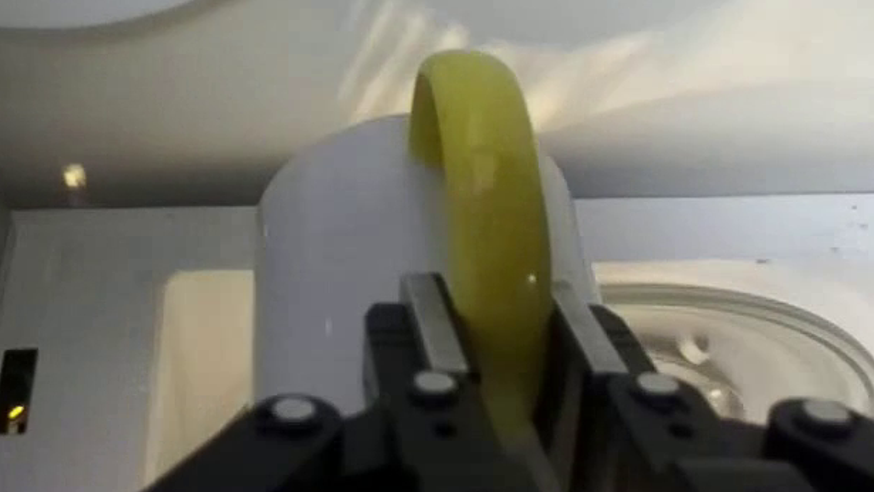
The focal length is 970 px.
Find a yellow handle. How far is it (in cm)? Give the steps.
Pixel: (472, 127)
Endpoints: (448, 52), (539, 387)
Apparent size = √((539 − 448)² + (387 − 52)²) = 347 px
True size ≈ 6.2 cm
Depth = focal length × true size ÷ apparent size = 970 × 6.2 ÷ 347 = 17.3 cm
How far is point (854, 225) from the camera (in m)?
0.32
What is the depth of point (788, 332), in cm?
32.5
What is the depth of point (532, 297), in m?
0.15
